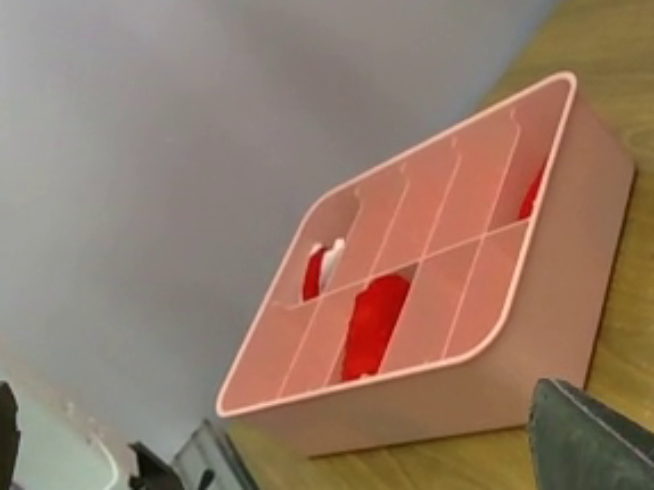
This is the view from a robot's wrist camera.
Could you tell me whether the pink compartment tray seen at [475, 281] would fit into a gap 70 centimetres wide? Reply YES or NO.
YES.

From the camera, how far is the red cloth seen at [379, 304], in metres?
Estimated at 0.630 metres.

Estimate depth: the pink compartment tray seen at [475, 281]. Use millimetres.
Looks like 570 millimetres.

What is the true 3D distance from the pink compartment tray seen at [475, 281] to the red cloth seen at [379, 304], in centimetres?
Around 8.3 centimetres, point to point.

